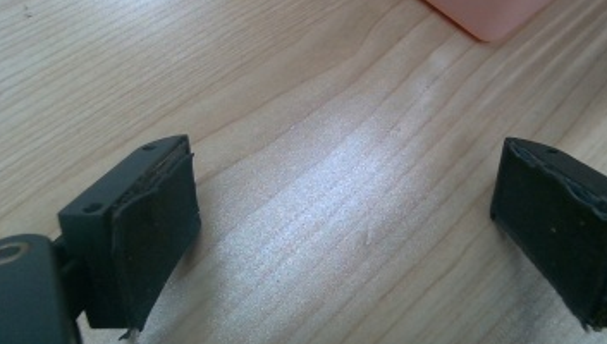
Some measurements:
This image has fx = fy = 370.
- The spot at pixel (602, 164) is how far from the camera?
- Around 11.1 cm.
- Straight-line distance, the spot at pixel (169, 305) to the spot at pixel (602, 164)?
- 13.3 cm or so.
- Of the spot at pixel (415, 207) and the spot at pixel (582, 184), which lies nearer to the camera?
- That would be the spot at pixel (582, 184).
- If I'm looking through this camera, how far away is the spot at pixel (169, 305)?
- Close to 9.8 cm.
